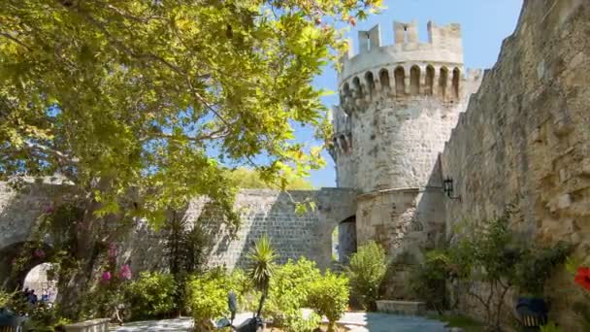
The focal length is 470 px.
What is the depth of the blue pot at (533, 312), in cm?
472.7
